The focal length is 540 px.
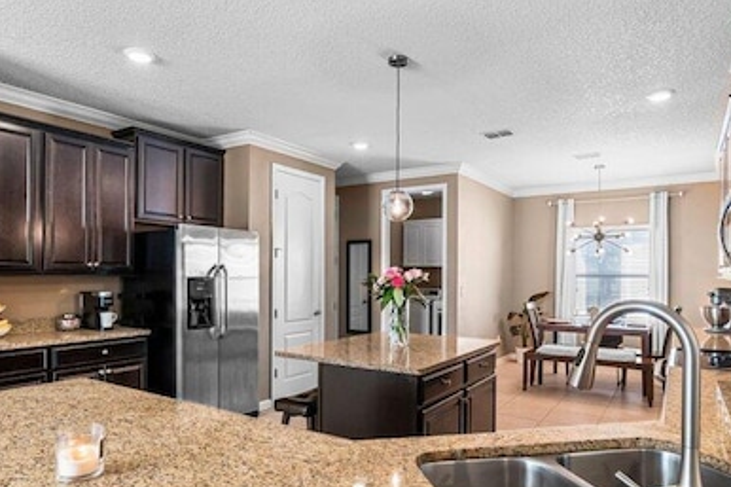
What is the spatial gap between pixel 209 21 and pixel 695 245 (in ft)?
22.1

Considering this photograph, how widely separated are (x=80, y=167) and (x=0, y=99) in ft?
2.23

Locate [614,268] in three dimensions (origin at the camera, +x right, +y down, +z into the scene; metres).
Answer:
(3.49, 0.37, 7.71)

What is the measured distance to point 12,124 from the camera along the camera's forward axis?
3488mm

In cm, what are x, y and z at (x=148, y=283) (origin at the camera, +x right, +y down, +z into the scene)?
(-171, 32, 419)

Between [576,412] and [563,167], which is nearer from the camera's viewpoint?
[576,412]

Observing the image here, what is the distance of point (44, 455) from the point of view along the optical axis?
3.79 feet

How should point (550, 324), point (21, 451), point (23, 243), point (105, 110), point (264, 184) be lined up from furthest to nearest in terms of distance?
point (550, 324) → point (264, 184) → point (105, 110) → point (23, 243) → point (21, 451)

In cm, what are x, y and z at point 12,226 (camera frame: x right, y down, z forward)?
(-231, -10, 347)

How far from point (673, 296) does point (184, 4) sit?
6994 mm

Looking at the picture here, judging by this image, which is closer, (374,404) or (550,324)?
(374,404)

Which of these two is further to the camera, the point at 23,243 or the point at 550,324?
the point at 550,324

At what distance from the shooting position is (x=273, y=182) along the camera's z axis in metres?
5.24

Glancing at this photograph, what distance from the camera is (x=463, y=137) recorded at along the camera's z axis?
5.23 metres

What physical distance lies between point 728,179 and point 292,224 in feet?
11.8

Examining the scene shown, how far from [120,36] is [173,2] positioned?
549 mm

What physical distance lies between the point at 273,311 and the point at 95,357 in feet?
6.14

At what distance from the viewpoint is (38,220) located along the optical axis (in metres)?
3.61

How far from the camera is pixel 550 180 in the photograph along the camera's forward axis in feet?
25.2

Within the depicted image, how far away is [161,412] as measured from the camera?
1532 millimetres

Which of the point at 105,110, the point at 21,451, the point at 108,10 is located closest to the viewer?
the point at 21,451

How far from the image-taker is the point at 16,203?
3494mm

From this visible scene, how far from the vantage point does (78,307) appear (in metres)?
4.18
